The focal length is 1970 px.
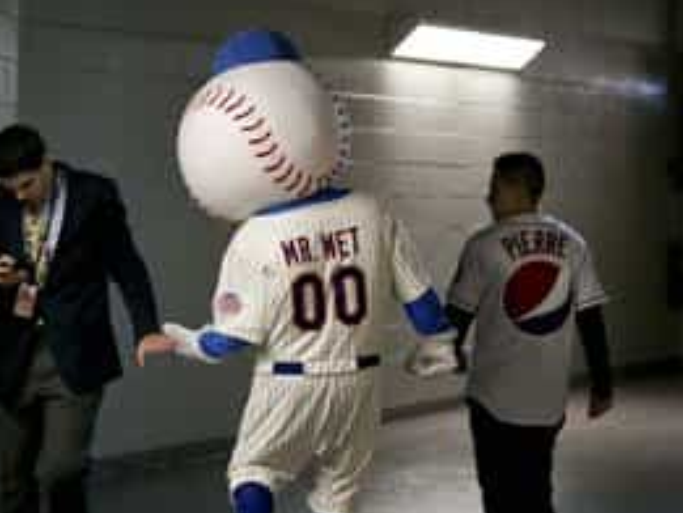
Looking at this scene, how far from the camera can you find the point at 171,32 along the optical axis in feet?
30.1

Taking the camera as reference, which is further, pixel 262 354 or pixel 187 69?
pixel 187 69

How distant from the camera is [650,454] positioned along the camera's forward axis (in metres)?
10.0

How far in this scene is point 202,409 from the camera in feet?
31.1

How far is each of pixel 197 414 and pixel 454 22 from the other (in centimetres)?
279

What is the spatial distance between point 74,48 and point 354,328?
3480 mm

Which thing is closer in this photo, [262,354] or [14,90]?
[262,354]

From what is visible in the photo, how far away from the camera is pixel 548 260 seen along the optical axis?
6.16 meters

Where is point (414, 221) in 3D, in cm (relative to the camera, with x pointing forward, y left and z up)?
(1112, -41, 20)

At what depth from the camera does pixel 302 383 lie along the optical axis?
18.0ft

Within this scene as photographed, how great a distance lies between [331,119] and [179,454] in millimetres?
4098

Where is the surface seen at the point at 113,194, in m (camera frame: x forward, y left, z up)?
(5.99, 0.70, 0.19)

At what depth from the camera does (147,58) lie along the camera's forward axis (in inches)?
355

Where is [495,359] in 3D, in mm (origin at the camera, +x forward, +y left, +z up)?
(6146, -479, -321)

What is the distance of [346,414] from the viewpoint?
554cm

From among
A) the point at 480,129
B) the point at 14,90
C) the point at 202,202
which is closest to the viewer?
the point at 202,202

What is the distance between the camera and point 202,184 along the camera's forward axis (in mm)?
5440

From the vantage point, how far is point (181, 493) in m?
8.40

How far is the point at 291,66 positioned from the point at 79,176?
830 millimetres

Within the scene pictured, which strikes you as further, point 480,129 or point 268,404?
point 480,129

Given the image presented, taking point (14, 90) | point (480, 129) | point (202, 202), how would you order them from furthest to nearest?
point (480, 129) → point (14, 90) → point (202, 202)

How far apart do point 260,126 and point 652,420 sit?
6.60 metres

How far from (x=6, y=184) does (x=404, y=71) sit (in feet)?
17.3
